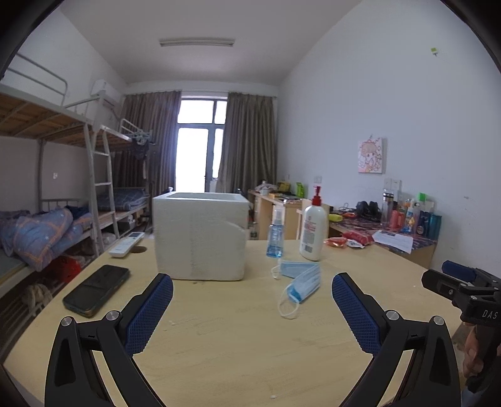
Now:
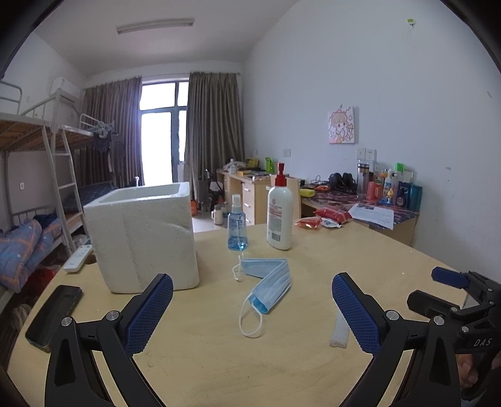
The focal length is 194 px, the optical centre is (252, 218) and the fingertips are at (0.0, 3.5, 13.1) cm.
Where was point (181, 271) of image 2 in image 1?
[230, 264]
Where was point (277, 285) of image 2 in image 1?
[310, 282]
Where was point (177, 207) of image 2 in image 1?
[238, 210]
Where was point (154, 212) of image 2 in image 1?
[219, 212]
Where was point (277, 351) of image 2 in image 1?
[308, 329]
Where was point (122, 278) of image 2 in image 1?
[176, 264]
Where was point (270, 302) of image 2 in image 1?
[304, 293]
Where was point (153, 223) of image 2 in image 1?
[216, 220]
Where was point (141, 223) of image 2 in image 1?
[204, 219]
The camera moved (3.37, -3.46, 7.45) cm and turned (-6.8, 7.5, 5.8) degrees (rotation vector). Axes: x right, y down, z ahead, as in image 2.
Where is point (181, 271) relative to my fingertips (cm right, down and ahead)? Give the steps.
Same point in image 1: (230, 264)
Lens distortion: too large to triangulate
Estimated depth ~ 28.8 cm
Right of the camera ~ -11.4 cm
Down from the camera ~ 8.7 cm
Offset = (right, down, depth) - fingertips = (-11.4, 8.7, 28.8) - (0.0, 3.5, 13.1) = (-11.4, 5.2, 15.7) cm
If I closed now, would that point be between the fingertips? no
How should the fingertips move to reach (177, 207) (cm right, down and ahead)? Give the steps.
Same point in image 1: (238, 210)
Lens distortion: too large to triangulate
Estimated depth ~ 25.8 cm
Right of the camera ~ -10.5 cm
Down from the camera ~ -1.5 cm
Offset = (right, down, depth) - fingertips = (-10.5, -1.5, 25.8) - (0.0, 3.5, 13.1) = (-10.5, -5.0, 12.7) cm
If I closed now, would that point be between the fingertips? no
